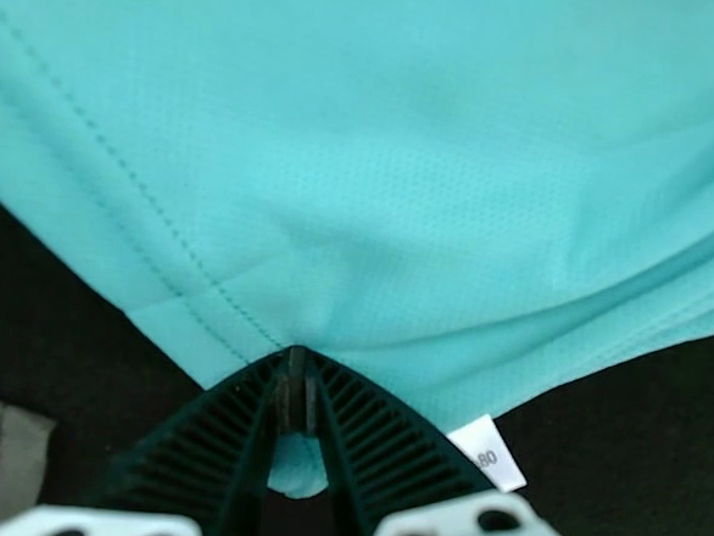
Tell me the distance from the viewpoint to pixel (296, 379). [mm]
119 mm

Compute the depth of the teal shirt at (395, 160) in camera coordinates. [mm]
119 mm

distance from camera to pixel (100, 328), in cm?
14.2 cm

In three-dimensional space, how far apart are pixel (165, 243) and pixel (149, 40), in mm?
41 mm

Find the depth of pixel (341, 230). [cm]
12.1 cm

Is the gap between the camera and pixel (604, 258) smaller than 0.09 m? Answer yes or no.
No

